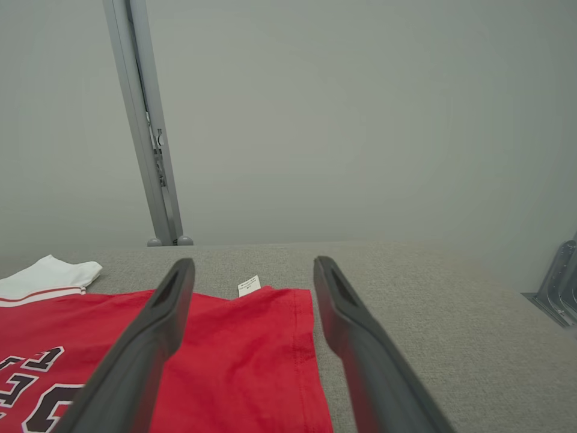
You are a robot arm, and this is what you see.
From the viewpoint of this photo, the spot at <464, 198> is 73.7 centimetres away.
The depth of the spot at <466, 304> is 34.2 centimetres.
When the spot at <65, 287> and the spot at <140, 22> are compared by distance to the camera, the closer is the spot at <65, 287>.
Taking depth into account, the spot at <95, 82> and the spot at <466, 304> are 74.2 centimetres apart.
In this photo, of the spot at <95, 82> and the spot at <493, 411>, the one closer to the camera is the spot at <493, 411>.
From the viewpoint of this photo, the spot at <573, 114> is 67.0 centimetres away.
